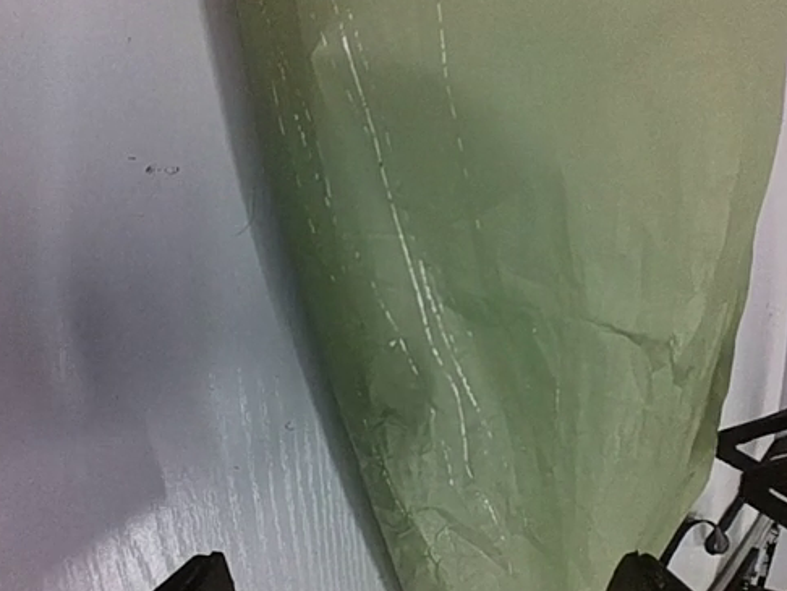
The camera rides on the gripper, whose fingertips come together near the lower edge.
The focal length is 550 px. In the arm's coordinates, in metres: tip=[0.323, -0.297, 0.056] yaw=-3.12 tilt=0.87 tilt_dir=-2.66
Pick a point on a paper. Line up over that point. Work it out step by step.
Paper: at (523, 298)
Where the gripper would land: (282, 499)
Error right in the image ≈ 0.047 m
Error up in the image ≈ 0.049 m
Image right, in the arm's axes = (cos(yaw), sin(yaw)) = (cos(-3.12), sin(-3.12)) = (-1.000, -0.022)
Image up, in the arm's axes = (-sin(yaw), cos(yaw)) = (0.022, -1.000)
Move = error right × image right + error up × image up = 0.047 × (-1.000, -0.022) + 0.049 × (0.022, -1.000) = (-0.046, -0.050) m
Goal = tip + move = (0.323, -0.297) + (-0.046, -0.050) = (0.277, -0.347) m
Length of the move = √((-0.046)² + (-0.050)²) = 0.068 m
Lined up already (within 0.02 m)? 0.068 ≥ 0.02, so no
